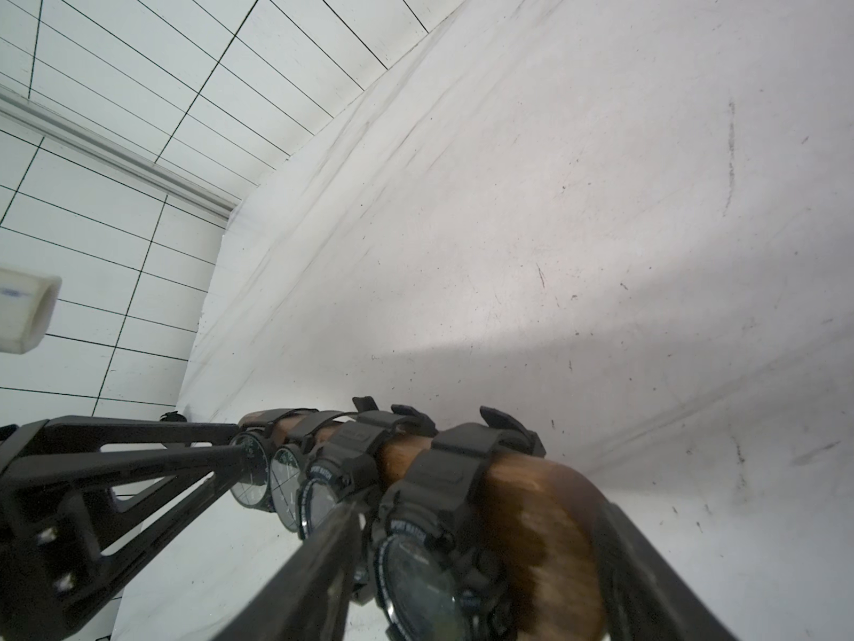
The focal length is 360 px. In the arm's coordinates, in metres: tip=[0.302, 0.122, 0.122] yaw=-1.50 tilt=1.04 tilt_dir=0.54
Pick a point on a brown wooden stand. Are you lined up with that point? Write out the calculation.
Brown wooden stand: at (537, 503)
Going straight down, the gripper lands at: (514, 521)
Gap right in the picture: about 0.007 m
Gap up in the picture: about 0.005 m
Picture right, in the arm's axes = (cos(yaw), sin(yaw)) = (cos(-1.50), sin(-1.50)) = (0.071, -0.997)
Picture up, in the arm's axes = (-sin(yaw), cos(yaw)) = (0.997, 0.071)
Move = gap right * picture right + gap up * picture up = 0.007 * (0.071, -0.997) + 0.005 * (0.997, 0.071) = (0.005, -0.007) m
Goal = tip + move = (0.302, 0.122) + (0.005, -0.007) = (0.307, 0.115) m
Length of the move = sqrt(0.005^2 + (-0.007)^2) = 0.009 m
Lined up (within 0.02 m)? 0.009 < 0.02, so yes
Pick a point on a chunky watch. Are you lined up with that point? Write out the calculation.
Chunky watch: at (341, 468)
Going straight down, the gripper lands at: (514, 521)
Gap right in the picture: about -0.068 m
Gap up in the picture: about 0.015 m
Picture right, in the arm's axes = (cos(yaw), sin(yaw)) = (cos(-1.50), sin(-1.50)) = (0.071, -0.997)
Picture up, in the arm's axes = (-sin(yaw), cos(yaw)) = (0.997, 0.071)
Move = gap right * picture right + gap up * picture up = -0.068 * (0.071, -0.997) + 0.015 * (0.997, 0.071) = (0.010, 0.069) m
Goal = tip + move = (0.302, 0.122) + (0.010, 0.069) = (0.312, 0.191) m
Length of the move = sqrt(0.010^2 + 0.069^2) = 0.070 m
Lined up (within 0.02 m)? 0.070 >= 0.02, so no
